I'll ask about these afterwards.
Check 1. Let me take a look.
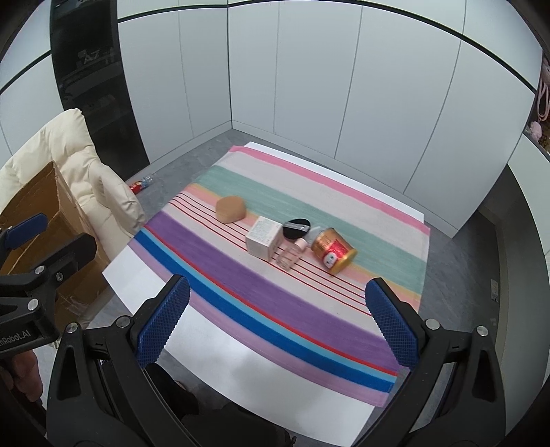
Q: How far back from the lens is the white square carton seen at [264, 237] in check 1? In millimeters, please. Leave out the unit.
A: 336
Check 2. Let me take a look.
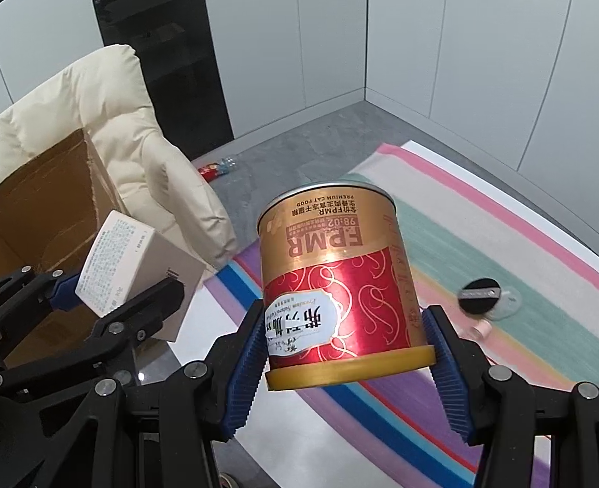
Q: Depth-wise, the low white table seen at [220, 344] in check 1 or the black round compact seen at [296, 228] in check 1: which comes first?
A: low white table
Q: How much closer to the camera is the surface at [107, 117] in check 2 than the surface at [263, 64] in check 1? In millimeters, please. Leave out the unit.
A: 507
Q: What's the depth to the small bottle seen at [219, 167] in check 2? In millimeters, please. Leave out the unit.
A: 1260
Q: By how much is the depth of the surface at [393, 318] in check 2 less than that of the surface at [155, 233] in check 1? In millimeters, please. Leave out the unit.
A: 305
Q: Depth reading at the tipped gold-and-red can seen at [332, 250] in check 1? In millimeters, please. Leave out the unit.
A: 327
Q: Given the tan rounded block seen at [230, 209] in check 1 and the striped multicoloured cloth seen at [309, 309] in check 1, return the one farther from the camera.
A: tan rounded block
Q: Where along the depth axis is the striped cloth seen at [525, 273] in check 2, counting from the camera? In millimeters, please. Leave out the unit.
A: 366
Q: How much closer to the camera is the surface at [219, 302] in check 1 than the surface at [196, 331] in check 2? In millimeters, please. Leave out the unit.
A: 71
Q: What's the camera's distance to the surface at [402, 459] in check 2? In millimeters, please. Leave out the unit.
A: 262
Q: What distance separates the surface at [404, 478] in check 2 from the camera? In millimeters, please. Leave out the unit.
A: 249
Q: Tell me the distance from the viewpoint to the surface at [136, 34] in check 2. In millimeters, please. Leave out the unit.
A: 786
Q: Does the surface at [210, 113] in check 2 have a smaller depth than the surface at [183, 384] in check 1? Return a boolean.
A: False
